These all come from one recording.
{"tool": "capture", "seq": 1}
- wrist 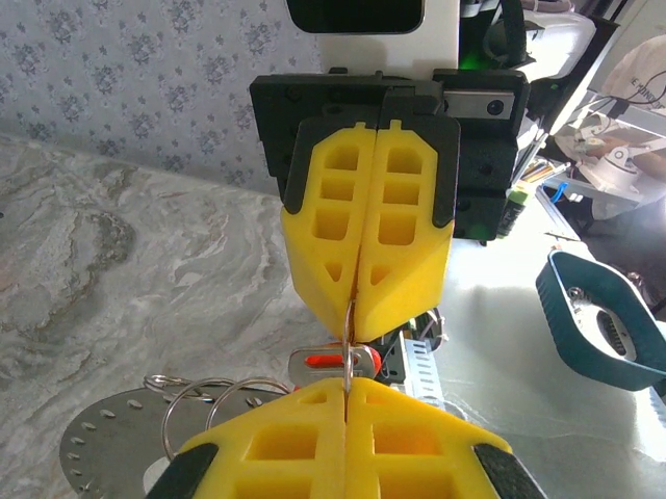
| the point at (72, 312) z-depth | 443 mm. |
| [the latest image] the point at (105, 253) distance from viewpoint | 517 mm. |
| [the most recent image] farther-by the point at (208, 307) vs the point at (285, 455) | 428 mm. |
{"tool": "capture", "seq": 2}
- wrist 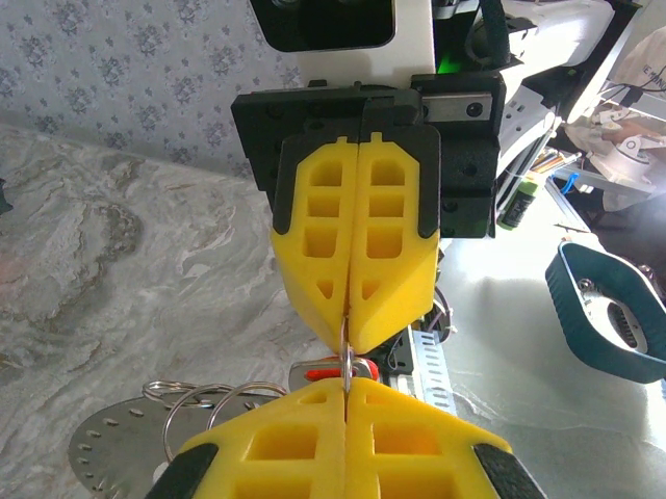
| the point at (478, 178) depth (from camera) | 161 mm. |
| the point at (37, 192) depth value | 551 mm. |
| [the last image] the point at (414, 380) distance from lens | 493 mm. |
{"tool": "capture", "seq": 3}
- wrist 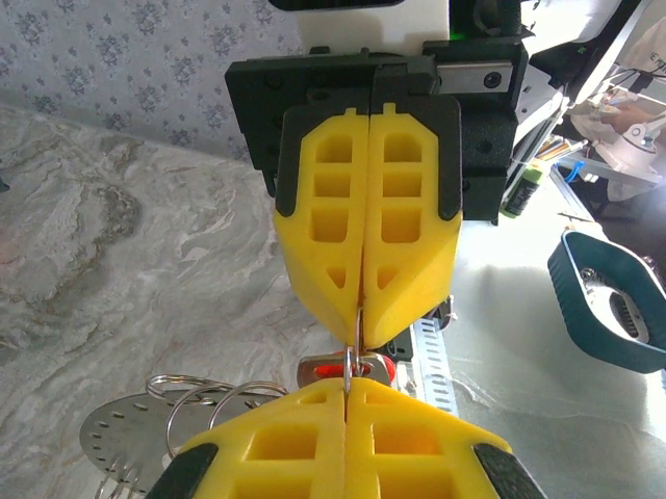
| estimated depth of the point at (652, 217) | 1742 mm. |
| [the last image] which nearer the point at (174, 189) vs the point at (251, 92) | The point at (251, 92). |
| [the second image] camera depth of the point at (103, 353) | 412 mm. |
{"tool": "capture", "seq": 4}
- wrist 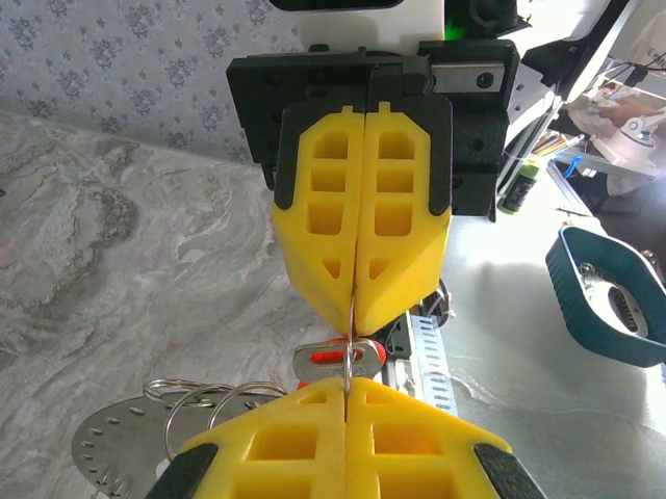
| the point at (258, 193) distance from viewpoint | 653 mm. |
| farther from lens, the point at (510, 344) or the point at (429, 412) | The point at (510, 344). |
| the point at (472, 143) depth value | 156 mm. |
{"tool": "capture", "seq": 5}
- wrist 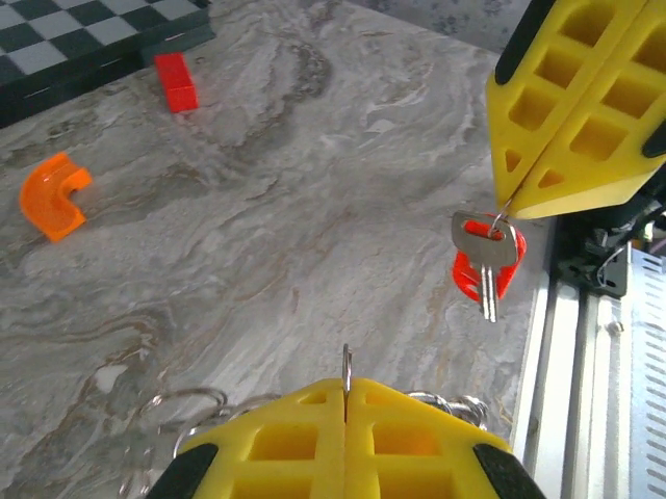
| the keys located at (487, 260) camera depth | 143 mm. |
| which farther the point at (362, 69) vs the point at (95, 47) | The point at (362, 69). |
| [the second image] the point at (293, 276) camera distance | 116 mm. |
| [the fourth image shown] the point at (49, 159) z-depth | 580 mm. |
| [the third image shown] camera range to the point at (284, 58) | 137 mm. |
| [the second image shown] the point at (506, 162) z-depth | 456 mm. |
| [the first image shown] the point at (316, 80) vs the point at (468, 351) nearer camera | The point at (316, 80). |
